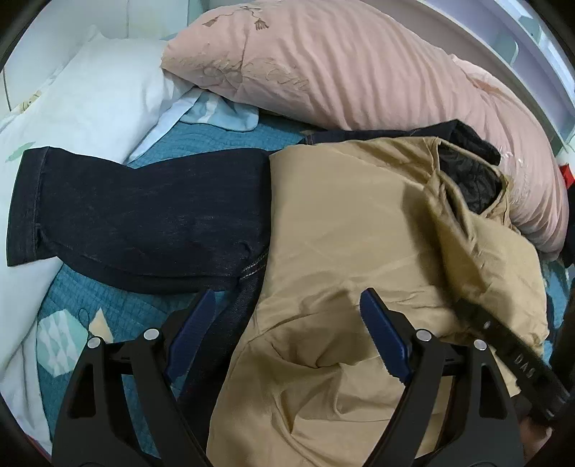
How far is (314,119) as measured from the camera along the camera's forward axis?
0.260 m

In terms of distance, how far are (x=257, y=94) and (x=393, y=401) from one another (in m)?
0.341

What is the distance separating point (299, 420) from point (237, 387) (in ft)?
0.139

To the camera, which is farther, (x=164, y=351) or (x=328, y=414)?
(x=328, y=414)

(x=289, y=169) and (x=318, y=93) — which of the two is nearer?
(x=289, y=169)

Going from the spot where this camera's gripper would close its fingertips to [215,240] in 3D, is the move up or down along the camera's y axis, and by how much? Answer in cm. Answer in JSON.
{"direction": "up", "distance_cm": 2.7}

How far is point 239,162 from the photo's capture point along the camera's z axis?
8.83 inches

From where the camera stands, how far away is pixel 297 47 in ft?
0.620

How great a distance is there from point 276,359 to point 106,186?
221 mm

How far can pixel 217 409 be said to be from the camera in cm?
9.8

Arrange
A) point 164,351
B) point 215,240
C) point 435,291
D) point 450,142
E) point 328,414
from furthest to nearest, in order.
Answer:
point 450,142, point 215,240, point 435,291, point 328,414, point 164,351

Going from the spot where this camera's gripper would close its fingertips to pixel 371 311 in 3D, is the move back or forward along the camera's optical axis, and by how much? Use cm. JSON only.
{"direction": "back", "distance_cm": 3.7}

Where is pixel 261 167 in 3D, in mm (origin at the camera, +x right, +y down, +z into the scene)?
(-27, -67, 223)

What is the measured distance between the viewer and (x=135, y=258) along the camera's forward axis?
0.495 ft

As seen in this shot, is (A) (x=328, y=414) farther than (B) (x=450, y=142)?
No

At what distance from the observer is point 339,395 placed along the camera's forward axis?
98mm

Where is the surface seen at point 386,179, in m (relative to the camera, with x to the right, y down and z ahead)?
(0.086, -0.046, 0.174)

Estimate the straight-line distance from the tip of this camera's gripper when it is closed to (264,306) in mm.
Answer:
18

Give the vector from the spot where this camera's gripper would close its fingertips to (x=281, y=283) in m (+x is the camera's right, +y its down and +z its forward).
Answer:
(-0.004, -0.002, 0.007)

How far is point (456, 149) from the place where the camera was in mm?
193

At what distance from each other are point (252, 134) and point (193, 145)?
0.078 meters

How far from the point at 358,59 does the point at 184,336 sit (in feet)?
0.975

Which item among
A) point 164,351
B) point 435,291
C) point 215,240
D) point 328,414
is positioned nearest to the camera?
point 164,351

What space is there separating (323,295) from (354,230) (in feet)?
0.171

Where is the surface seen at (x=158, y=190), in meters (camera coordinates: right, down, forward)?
(-0.128, -0.041, 0.189)

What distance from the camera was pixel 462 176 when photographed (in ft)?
0.677

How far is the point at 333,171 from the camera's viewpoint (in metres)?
0.177
